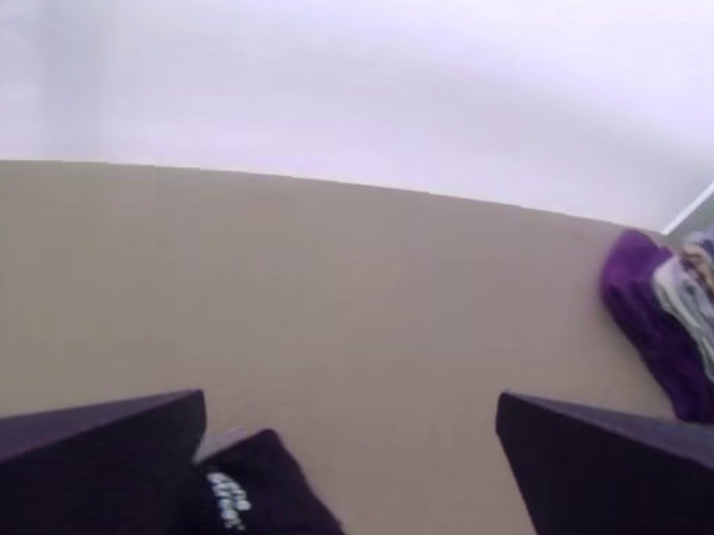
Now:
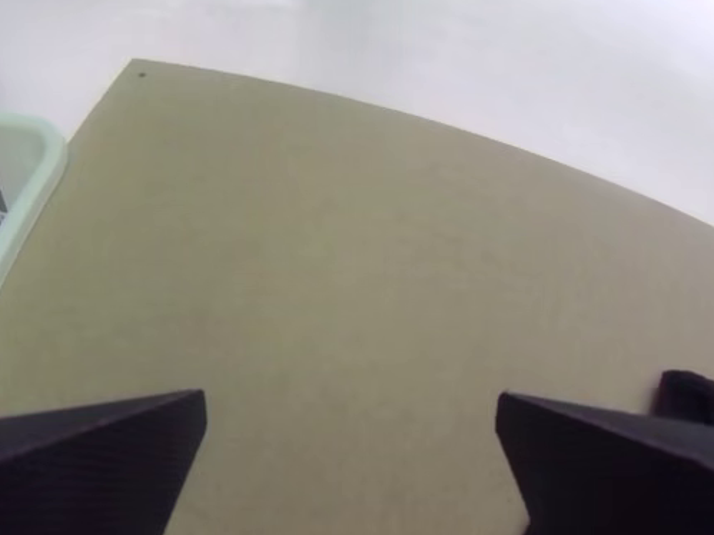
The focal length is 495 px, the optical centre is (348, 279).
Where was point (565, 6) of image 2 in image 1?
[271, 21]
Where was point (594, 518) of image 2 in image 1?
on the gripper
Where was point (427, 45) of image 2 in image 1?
[143, 87]
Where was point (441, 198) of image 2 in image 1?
[149, 247]
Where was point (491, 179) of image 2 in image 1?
[201, 215]
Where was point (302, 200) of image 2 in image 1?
[25, 281]
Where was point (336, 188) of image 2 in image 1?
[54, 261]
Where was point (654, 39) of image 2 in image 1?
[372, 33]
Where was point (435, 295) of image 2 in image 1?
[146, 346]
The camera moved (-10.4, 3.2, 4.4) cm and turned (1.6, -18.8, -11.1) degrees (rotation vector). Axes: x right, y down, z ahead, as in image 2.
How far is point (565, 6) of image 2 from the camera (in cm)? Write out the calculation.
Same point in image 1: (271, 21)
Lens distortion: too large to triangulate
Depth by eye ≈ 43.2 cm
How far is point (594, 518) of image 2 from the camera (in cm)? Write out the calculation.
Same point in image 1: it moves with the camera, so can't triangulate
Depth by eye ≈ 6.8 cm
